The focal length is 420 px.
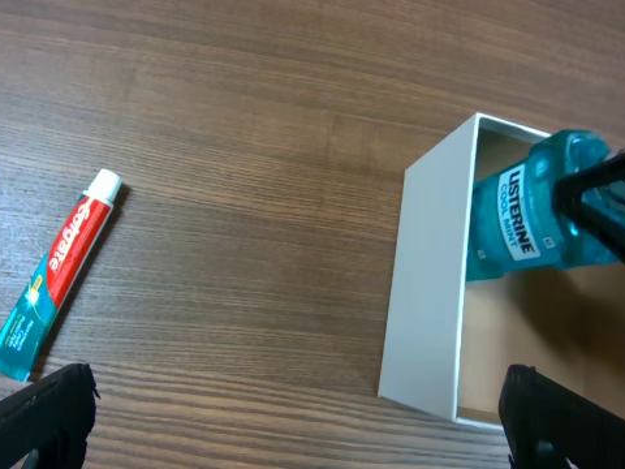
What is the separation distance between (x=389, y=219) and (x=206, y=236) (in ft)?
0.49

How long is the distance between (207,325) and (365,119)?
0.708 feet

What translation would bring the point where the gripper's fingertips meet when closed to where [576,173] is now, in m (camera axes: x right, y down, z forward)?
(0.134, -0.064, 0.117)

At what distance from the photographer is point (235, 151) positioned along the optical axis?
33.4 cm

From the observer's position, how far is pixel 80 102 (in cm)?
31.5

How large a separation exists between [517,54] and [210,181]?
1.101ft

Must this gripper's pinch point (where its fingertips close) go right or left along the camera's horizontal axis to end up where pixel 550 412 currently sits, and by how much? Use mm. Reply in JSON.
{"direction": "right", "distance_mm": 47}

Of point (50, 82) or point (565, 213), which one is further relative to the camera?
point (50, 82)

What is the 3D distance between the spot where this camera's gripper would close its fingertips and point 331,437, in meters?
0.23

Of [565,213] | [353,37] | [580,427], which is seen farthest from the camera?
[353,37]

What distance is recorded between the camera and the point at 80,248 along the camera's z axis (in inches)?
10.67

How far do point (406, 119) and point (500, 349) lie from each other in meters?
0.21

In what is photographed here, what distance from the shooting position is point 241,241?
0.32m

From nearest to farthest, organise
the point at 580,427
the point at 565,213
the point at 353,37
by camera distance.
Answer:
the point at 580,427, the point at 565,213, the point at 353,37

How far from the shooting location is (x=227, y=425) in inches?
11.24

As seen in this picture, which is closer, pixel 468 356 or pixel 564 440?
pixel 564 440

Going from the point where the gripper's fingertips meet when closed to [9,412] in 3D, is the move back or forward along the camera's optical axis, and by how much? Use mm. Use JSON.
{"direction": "back", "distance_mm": 27}

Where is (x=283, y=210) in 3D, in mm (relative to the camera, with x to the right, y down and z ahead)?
(-23, -19, 331)

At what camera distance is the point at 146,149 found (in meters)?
0.32

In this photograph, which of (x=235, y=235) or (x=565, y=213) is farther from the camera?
(x=235, y=235)

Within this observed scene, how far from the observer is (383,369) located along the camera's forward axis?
314mm

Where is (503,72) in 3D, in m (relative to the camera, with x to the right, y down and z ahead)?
(0.188, -0.160, 0.419)

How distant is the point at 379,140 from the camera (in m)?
0.37

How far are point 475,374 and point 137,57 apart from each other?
36.9 centimetres

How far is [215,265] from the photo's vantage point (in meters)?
0.31

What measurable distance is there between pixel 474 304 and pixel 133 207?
279mm

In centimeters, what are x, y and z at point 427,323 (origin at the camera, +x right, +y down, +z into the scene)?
(7.1, 5.5, 26.4)
